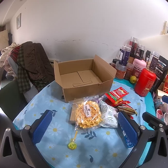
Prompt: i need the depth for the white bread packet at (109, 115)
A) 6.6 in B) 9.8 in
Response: B

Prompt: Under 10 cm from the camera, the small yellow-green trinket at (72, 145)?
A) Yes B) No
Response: B

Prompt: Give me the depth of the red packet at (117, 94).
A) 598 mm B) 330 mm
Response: B

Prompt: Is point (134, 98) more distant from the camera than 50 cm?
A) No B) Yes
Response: A

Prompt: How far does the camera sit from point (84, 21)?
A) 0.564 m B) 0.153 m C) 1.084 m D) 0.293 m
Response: A

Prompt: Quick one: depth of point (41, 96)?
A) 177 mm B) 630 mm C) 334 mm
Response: C

